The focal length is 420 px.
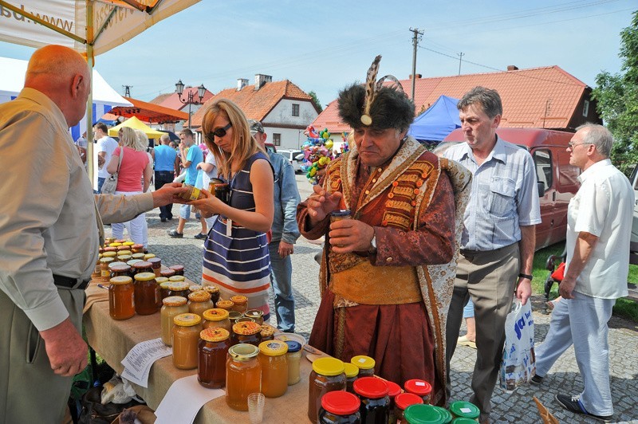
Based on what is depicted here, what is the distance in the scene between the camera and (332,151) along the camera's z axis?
4043 millimetres

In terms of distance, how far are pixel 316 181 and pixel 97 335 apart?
6.11 feet

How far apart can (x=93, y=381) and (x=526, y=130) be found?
672 centimetres

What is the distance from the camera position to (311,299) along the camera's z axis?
527cm

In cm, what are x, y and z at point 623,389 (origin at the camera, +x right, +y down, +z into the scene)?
(247, 144, 339)

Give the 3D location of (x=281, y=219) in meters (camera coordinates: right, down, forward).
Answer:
(-0.35, 0.07, 3.88)

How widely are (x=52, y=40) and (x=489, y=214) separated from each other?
394cm

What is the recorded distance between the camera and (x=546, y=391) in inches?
131

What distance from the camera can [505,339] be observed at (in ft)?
8.95

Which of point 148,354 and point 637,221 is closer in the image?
point 148,354

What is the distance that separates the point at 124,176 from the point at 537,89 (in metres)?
26.2

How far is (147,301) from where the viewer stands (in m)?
2.18

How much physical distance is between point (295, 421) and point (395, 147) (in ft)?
3.77

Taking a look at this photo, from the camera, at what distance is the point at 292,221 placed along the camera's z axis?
3.78 meters

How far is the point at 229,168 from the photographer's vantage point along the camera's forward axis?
8.80 feet

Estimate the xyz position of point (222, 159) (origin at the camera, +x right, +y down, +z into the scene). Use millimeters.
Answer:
(-631, -345, 2717)

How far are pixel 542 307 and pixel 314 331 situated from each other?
14.0 ft

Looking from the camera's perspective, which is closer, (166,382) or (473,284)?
(166,382)

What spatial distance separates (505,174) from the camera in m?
2.73

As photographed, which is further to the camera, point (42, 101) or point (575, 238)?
point (575, 238)

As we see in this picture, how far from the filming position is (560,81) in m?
25.3

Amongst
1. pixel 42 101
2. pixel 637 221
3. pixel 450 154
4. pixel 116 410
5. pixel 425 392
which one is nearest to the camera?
pixel 425 392

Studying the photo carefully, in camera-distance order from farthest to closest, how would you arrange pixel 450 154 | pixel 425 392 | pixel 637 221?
pixel 637 221 → pixel 450 154 → pixel 425 392
